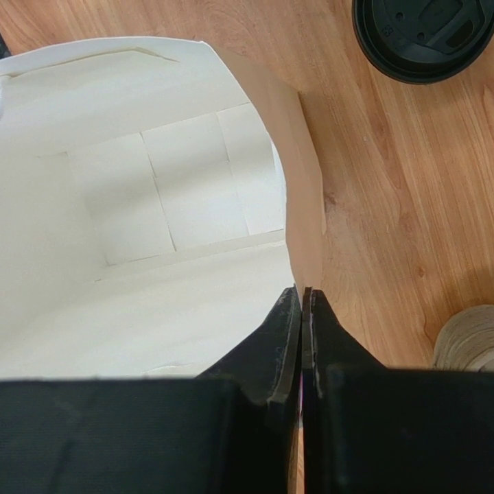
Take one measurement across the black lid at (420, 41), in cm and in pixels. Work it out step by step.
Actual size: about 7.8 cm
Endpoints: (359, 41), (488, 41)
Apparent size = 488 - 359 = 129 px
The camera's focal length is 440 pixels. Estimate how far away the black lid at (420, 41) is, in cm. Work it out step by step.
Distance = focal length * actual size / apparent size = 440 * 7.8 / 129 = 26.6 cm
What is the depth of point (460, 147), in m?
0.378
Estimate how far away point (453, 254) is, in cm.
40.5
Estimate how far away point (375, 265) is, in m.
0.410
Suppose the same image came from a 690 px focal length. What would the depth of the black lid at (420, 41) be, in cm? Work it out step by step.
Distance = focal length * actual size / apparent size = 690 * 7.8 / 129 = 41.7 cm
